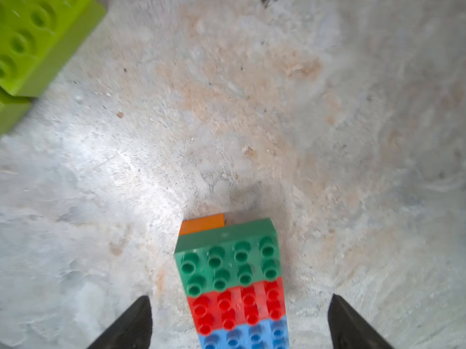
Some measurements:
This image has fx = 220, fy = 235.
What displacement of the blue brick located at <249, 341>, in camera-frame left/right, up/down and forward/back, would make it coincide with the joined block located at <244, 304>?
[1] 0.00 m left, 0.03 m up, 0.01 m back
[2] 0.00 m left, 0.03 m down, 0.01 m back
[1] 0.00 m left, 0.03 m up, 0.01 m back

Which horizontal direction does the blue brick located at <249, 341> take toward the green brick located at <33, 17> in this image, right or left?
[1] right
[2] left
[2] left

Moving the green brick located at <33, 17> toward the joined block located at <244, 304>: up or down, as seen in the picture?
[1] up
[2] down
[2] down

